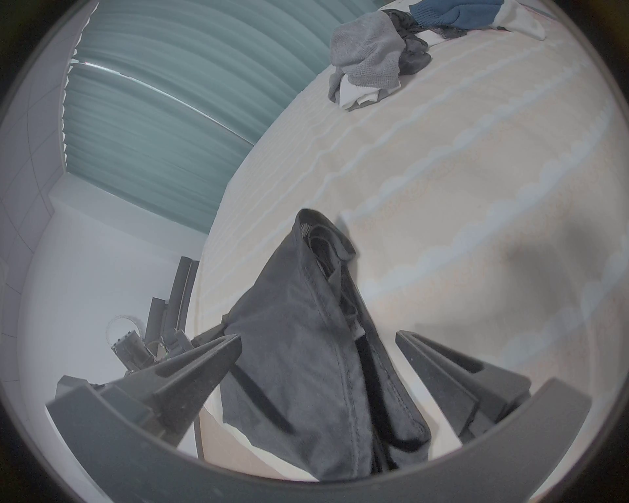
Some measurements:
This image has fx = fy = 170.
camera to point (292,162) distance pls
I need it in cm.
34.7
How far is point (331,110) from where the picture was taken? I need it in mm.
314
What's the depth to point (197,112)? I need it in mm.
986
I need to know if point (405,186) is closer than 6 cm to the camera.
No.
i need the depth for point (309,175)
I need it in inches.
10.5
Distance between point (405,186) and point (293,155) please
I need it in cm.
31.1
